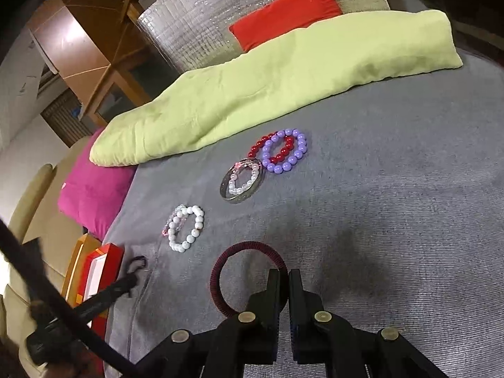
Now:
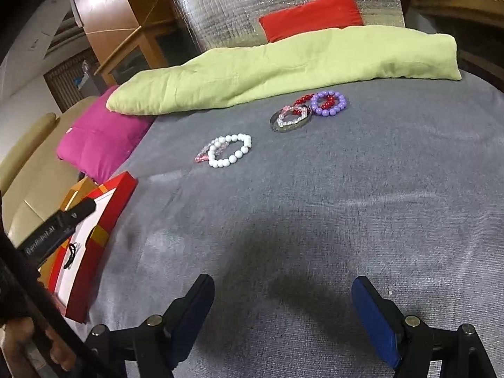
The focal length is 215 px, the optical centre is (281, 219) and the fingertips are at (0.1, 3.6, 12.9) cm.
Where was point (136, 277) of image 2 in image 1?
[130, 358]
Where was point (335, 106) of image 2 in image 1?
[291, 156]
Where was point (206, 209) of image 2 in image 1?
[167, 307]
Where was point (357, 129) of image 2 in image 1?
[310, 199]
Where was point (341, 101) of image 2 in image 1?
[300, 144]
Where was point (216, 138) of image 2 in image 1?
[178, 206]
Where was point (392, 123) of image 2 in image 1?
[361, 180]
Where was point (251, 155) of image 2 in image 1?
[201, 240]
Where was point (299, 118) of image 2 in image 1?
[249, 182]
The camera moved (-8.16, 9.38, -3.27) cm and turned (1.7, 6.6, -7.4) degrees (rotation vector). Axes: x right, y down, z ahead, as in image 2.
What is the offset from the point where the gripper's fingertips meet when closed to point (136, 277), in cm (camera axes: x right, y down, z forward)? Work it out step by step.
In image 1: (130, 358)
Lens distortion: too large to triangulate
Depth by eye: about 18.6 cm
Right of the camera: about -15.4 cm
Down from the camera: about 6.2 cm
Offset = (right, down, depth) - fingertips = (-15.4, 6.2, 18.6) - (0.1, 3.6, 12.9) = (-15.5, 2.6, 5.7) cm
Would closing now pinch that exact spot? no
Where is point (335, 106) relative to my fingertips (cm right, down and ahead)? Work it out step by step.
In image 1: (291, 156)
Lens distortion: too large to triangulate
Depth by eye: about 25.6 cm
Right of the camera: about 7.4 cm
Down from the camera: about -15.2 cm
Offset = (right, down, depth) - fingertips = (7.4, -15.2, 25.6) - (0.1, 3.6, 12.9) = (7.3, -18.8, 12.7) cm
Would closing now pinch that exact spot? no
